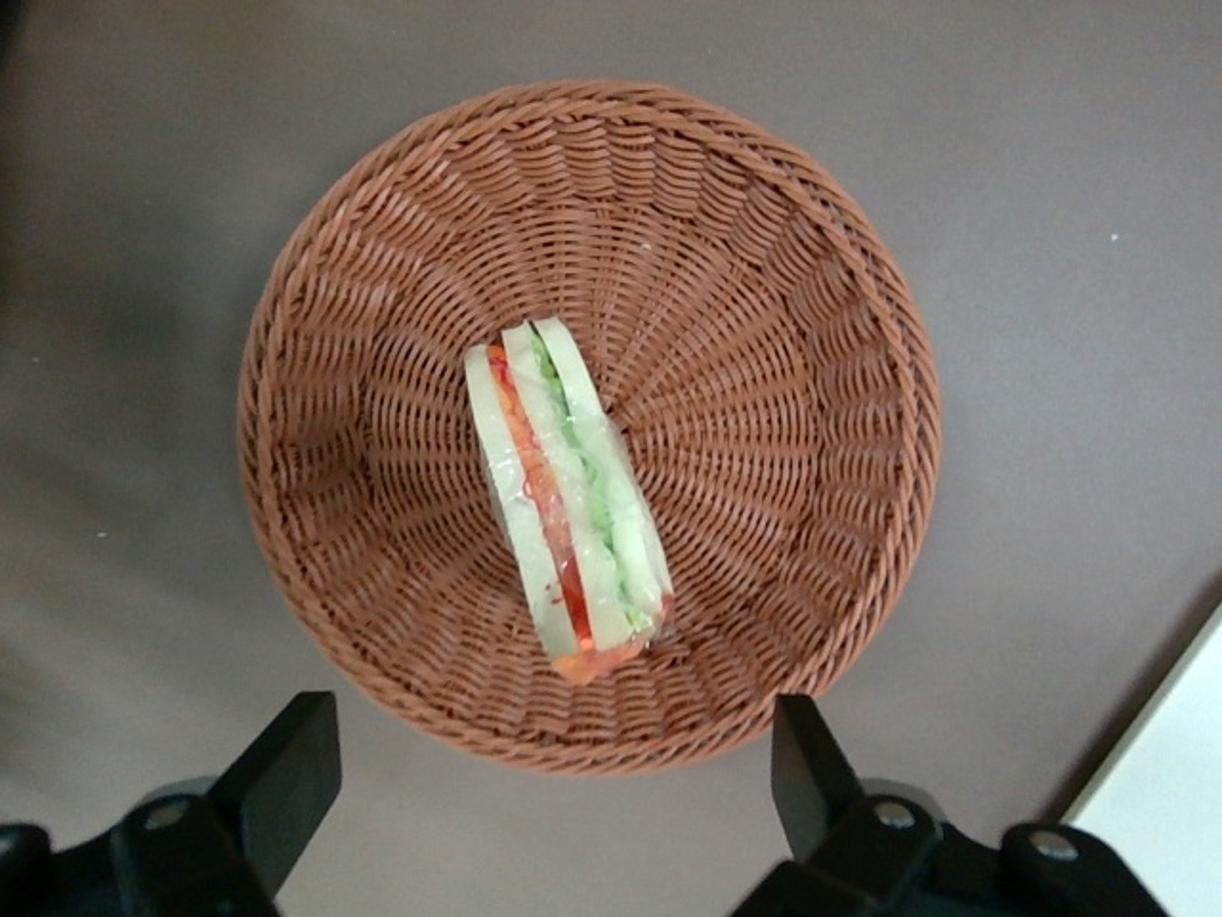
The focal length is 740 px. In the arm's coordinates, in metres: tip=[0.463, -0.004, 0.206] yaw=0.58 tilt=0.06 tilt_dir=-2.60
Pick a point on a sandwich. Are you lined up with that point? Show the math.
Sandwich: at (568, 499)
Spot straight below the gripper: (593, 581)
Gap right in the image ≈ -0.011 m
Gap up in the image ≈ 0.024 m
Image right, in the arm's axes = (cos(yaw), sin(yaw)) = (cos(0.58), sin(0.58)) = (0.836, 0.548)
Image up, in the arm's axes = (-sin(yaw), cos(yaw)) = (-0.548, 0.836)
Move = gap right · image right + gap up · image up = -0.011 · (0.836, 0.548) + 0.024 · (-0.548, 0.836) = (-0.022, 0.014) m
Goal = tip + move = (0.463, -0.004) + (-0.022, 0.014) = (0.441, 0.010) m
Distance to move = √((-0.022)² + 0.014²) = 0.026 m
Lined up (within 0.02 m)? 0.026 ≥ 0.02, so no
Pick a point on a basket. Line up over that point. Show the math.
Basket: at (804, 381)
Spot straight below the gripper: (593, 581)
Gap right in the image ≈ 0.089 m
Gap up in the image ≈ 0.061 m
Image right, in the arm's axes = (cos(yaw), sin(yaw)) = (cos(0.58), sin(0.58)) = (0.836, 0.548)
Image up, in the arm's axes = (-sin(yaw), cos(yaw)) = (-0.548, 0.836)
Move = gap right · image right + gap up · image up = 0.089 · (0.836, 0.548) + 0.061 · (-0.548, 0.836) = (0.041, 0.100) m
Goal = tip + move = (0.463, -0.004) + (0.041, 0.100) = (0.504, 0.096) m
Distance to move = √(0.041² + 0.100²) = 0.108 m
Already lined up (within 0.02 m)? 0.108 ≥ 0.02, so no
